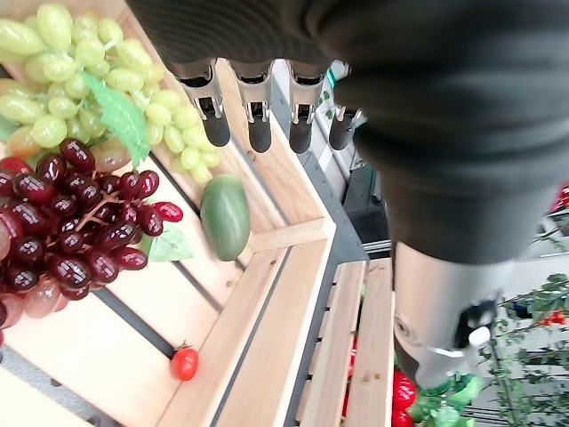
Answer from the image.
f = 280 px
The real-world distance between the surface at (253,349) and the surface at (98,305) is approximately 15 centimetres.
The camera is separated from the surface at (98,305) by 24 centimetres.
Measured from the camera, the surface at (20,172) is 20 centimetres away.
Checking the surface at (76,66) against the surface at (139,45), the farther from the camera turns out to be the surface at (139,45).
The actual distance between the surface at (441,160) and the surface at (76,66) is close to 27 centimetres.
